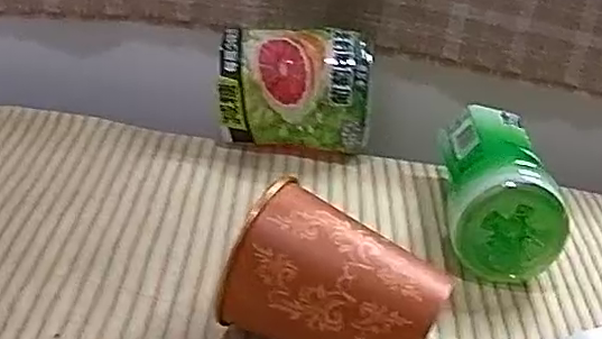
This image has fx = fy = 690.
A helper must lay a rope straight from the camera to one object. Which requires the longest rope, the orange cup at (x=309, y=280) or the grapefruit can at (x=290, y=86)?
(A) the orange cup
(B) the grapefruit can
B
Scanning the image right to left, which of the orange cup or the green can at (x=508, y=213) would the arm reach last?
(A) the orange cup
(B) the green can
A
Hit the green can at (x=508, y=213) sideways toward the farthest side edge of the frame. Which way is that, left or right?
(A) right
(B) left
B
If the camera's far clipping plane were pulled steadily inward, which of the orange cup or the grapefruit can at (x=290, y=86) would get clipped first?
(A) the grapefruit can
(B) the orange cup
A
